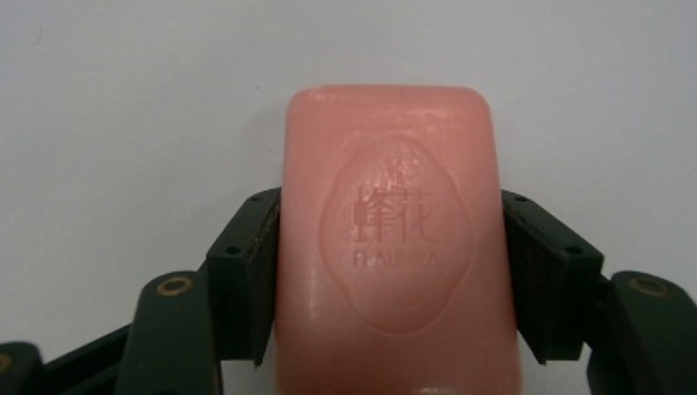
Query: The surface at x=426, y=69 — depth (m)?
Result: 0.125 meters
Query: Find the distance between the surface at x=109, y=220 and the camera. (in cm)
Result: 10.9 centimeters
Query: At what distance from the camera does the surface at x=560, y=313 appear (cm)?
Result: 7.0 centimeters
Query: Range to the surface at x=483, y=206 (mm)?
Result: 81 millimeters
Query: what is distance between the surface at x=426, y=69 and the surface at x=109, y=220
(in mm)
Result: 111 millimeters
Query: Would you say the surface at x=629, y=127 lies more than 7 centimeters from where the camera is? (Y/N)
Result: Y
